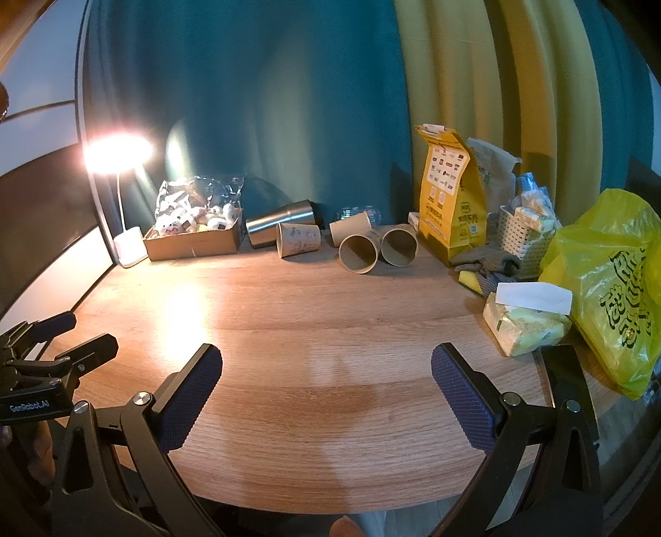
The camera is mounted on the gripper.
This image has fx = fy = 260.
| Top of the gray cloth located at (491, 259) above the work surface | 9 centimetres |
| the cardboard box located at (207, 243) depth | 54 centimetres |
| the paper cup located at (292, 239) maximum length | 9 centimetres |
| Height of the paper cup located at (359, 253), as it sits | 7 centimetres |
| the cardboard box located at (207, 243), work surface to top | 5 centimetres |
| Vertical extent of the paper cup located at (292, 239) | 6 centimetres |
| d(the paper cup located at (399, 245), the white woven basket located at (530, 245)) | 26 centimetres |
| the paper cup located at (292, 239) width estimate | 6 centimetres |
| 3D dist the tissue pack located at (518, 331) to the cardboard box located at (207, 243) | 60 centimetres |
